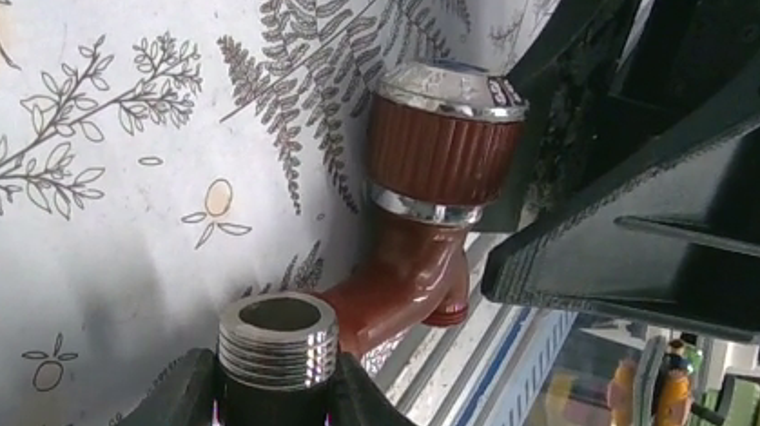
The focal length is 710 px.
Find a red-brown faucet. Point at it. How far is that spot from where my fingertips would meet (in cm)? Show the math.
Where the fingertips would meet: at (267, 364), depth ≈ 14.9 cm
Red-brown faucet: at (448, 120), depth ≈ 16.6 cm
Forward = object depth - fingertip depth = 16.6 - 14.9 = 1.7 cm
Right of the fingertips ≈ 4.2 cm
Down from the fingertips ≈ -5.5 cm
Distance = sqrt(forward^2 + right^2 + down^2) = sqrt(1.7^2 + 4.2^2 + (-5.5)^2) = 7.1 cm
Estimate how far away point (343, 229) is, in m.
0.195
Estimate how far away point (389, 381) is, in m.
0.235
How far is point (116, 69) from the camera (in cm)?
12.3
